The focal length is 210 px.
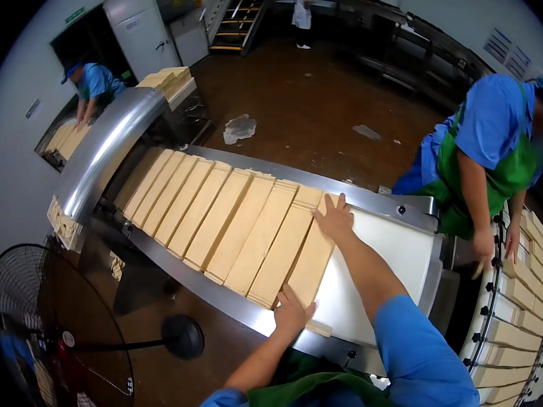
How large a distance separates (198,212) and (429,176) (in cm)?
85.7

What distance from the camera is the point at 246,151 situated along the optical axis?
203.3cm

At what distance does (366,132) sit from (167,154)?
2.005 metres

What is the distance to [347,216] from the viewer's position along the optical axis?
54.1 centimetres

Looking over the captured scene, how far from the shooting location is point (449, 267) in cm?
121.9

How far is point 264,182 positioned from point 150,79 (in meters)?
1.535

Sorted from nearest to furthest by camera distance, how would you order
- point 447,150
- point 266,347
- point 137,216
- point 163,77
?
1. point 266,347
2. point 447,150
3. point 137,216
4. point 163,77

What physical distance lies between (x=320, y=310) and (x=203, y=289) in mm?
365

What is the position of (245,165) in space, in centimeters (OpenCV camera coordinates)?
(-10.3, -15.2, 81.4)

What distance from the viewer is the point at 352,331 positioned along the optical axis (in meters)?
0.479

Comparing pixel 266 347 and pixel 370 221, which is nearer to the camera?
pixel 266 347

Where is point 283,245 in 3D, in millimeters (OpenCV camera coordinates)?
(34, 120, 586)

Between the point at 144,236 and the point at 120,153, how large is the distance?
373 mm

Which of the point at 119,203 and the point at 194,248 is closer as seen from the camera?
the point at 194,248

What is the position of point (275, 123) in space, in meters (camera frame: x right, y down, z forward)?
(0.044, -0.964, 2.387)

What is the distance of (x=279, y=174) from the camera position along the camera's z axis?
2.458ft

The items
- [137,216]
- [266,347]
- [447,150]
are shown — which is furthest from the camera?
[137,216]

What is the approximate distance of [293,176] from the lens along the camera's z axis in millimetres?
730

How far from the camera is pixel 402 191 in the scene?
78.2 centimetres

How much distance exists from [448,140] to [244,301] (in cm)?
86.3

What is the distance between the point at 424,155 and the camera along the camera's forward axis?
630mm

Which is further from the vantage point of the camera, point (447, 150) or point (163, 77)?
point (163, 77)

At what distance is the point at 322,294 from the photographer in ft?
1.828
